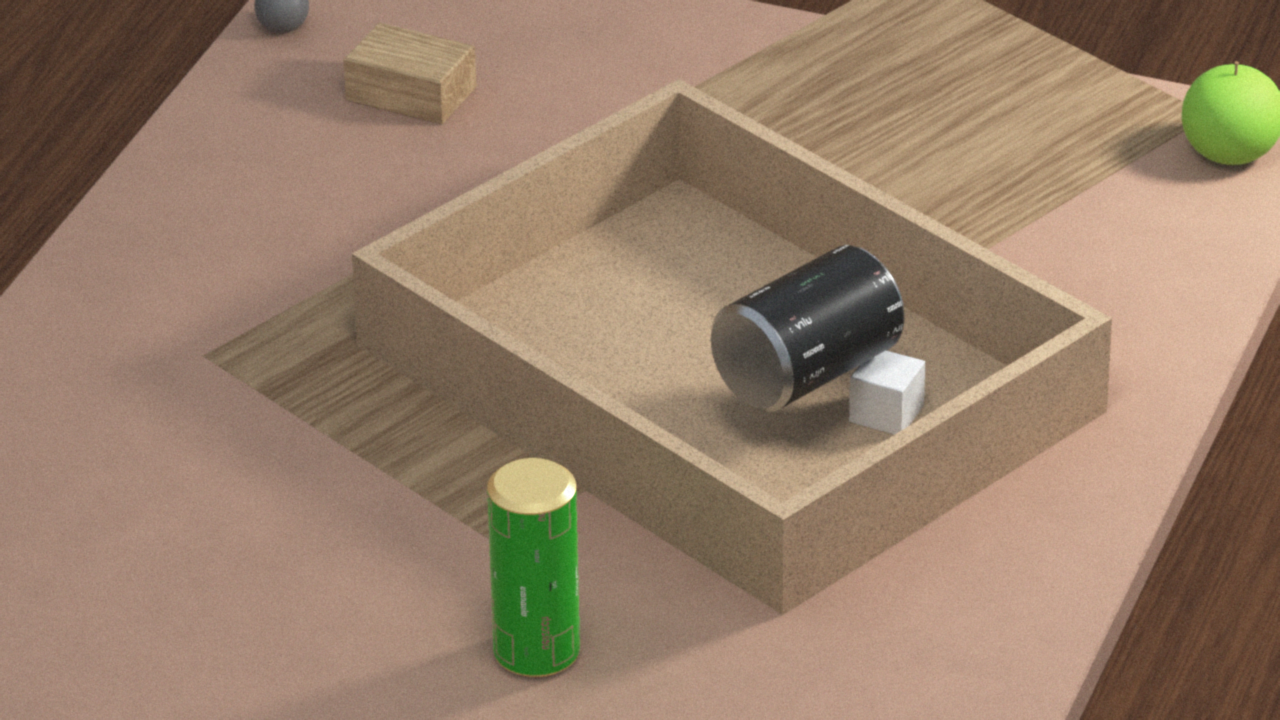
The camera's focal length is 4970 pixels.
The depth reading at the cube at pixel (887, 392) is 3.20 metres.
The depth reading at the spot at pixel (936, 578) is 3.11 metres.
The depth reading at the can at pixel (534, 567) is 2.98 metres.
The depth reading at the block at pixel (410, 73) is 3.52 metres.
